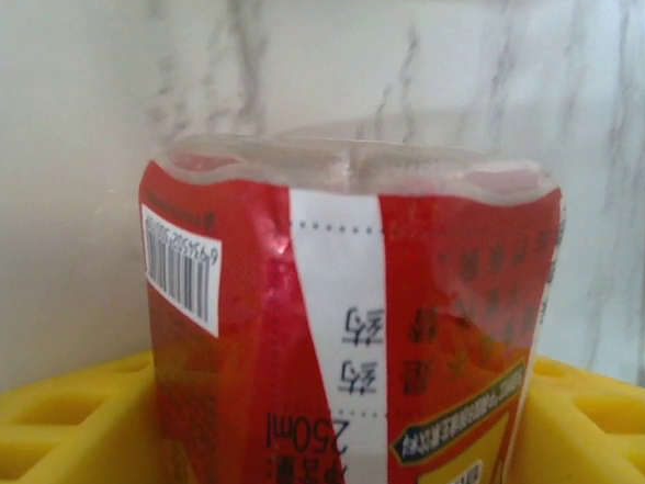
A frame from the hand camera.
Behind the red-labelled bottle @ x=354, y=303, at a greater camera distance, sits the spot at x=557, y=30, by 4.3 inches.
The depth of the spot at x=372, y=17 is 4.1 inches.
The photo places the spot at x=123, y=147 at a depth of 3.0 inches.
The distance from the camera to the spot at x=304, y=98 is 3.8 inches.
